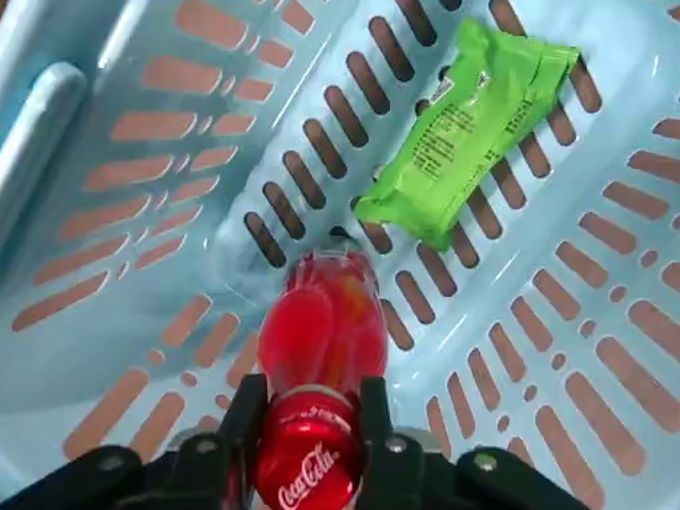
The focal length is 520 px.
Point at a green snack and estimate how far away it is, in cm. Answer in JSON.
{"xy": [469, 132], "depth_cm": 25.3}
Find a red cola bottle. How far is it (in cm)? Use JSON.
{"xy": [320, 345], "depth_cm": 16.7}
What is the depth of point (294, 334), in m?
0.175
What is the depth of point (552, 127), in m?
0.283
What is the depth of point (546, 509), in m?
0.087
